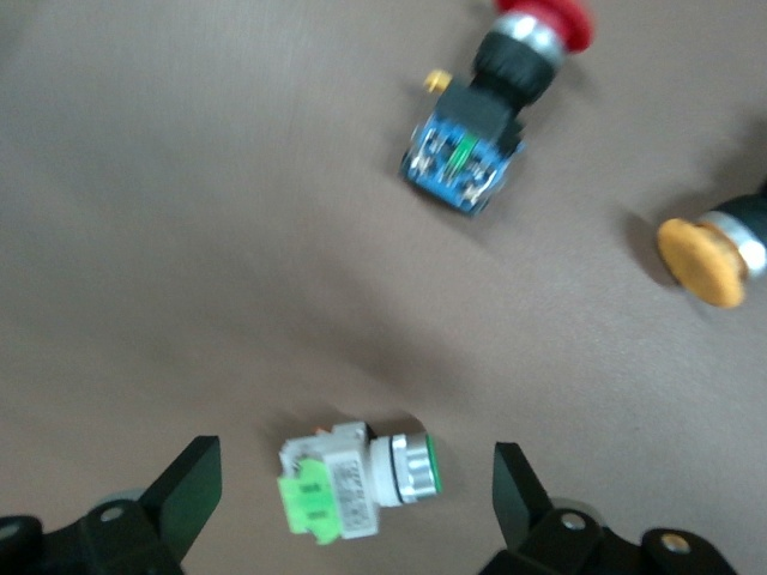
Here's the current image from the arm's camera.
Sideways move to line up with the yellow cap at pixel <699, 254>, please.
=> 0.121 m right
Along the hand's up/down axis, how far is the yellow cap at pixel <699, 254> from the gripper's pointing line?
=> 0.076 m up
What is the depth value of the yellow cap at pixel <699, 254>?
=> 0.163 m
